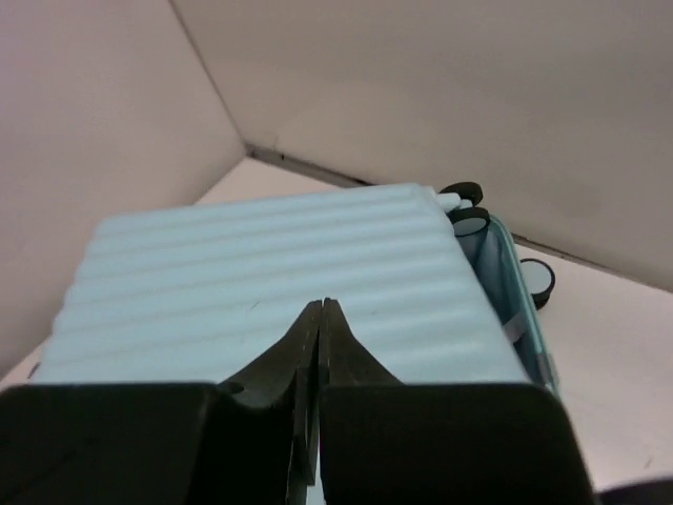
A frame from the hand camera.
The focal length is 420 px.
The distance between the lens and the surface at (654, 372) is 45 centimetres.
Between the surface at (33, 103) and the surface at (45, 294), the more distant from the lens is the surface at (45, 294).
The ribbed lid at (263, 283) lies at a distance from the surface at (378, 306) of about 10 centimetres.
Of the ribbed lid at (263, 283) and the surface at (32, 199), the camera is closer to the ribbed lid at (263, 283).
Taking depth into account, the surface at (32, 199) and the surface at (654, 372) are 91 centimetres apart.
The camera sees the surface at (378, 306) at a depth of 34 centimetres.
